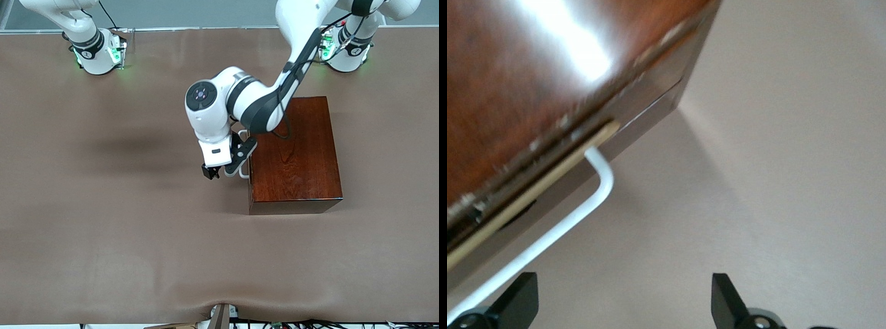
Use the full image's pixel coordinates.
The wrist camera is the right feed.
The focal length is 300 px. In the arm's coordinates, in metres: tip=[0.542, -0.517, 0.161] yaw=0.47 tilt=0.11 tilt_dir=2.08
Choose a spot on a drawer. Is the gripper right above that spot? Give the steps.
Drawer: at (511, 212)
Where the gripper would land: (635, 235)
Gap right in the image: about -0.069 m
Gap up in the image: about 0.042 m
Image right, in the arm's axes = (cos(yaw), sin(yaw)) = (cos(0.47), sin(0.47)) = (0.892, 0.453)
Image up, in the arm's axes = (-sin(yaw), cos(yaw)) = (-0.453, 0.892)
Move = gap right * image right + gap up * image up = -0.069 * (0.892, 0.453) + 0.042 * (-0.453, 0.892) = (-0.081, 0.006) m
Goal = tip + move = (0.542, -0.517) + (-0.081, 0.006) = (0.461, -0.511) m
Distance to move = sqrt((-0.081)^2 + 0.006^2) = 0.081 m
Lined up (within 0.02 m)? 0.081 >= 0.02, so no
